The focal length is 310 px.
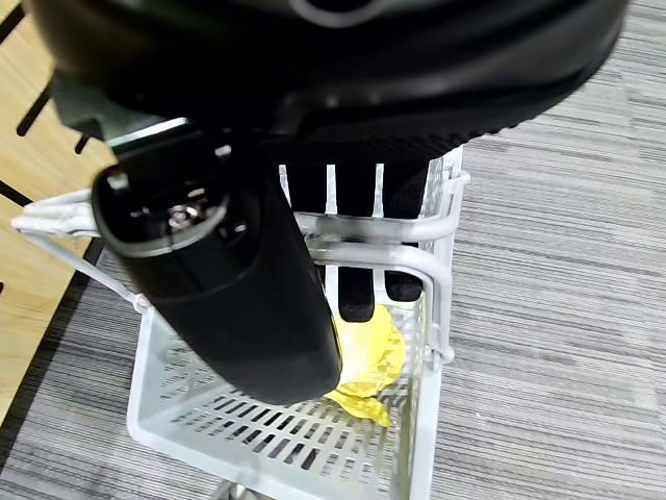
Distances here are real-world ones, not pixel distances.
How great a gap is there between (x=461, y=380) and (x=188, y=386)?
0.45m

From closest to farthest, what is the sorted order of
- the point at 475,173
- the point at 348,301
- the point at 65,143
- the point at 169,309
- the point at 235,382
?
the point at 169,309 → the point at 235,382 → the point at 348,301 → the point at 65,143 → the point at 475,173

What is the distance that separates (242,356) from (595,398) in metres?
0.70

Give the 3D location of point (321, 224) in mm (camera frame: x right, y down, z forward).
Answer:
(-4, -12, 103)

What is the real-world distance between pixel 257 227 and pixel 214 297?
1.7cm

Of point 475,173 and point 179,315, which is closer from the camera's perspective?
point 179,315

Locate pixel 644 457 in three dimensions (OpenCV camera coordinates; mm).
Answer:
(515, 326, 503)

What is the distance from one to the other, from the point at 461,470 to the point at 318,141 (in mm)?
614

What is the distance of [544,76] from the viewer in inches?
1.86

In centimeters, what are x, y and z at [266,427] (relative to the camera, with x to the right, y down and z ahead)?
(-6.7, 17.0, 32.0)

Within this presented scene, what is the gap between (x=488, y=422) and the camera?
535 millimetres

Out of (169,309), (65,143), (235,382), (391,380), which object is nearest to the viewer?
(169,309)

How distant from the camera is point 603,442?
20.31 inches

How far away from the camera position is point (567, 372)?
0.56 meters

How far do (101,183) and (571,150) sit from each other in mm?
997

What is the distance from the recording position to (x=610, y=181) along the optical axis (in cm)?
73.7

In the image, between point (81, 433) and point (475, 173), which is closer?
point (81, 433)

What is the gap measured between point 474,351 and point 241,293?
612 millimetres

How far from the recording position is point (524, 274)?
64.5 centimetres

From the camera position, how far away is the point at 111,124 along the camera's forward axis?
0.180ft

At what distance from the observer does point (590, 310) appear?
0.61 m

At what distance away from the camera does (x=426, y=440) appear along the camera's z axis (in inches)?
8.98

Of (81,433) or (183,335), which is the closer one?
(183,335)
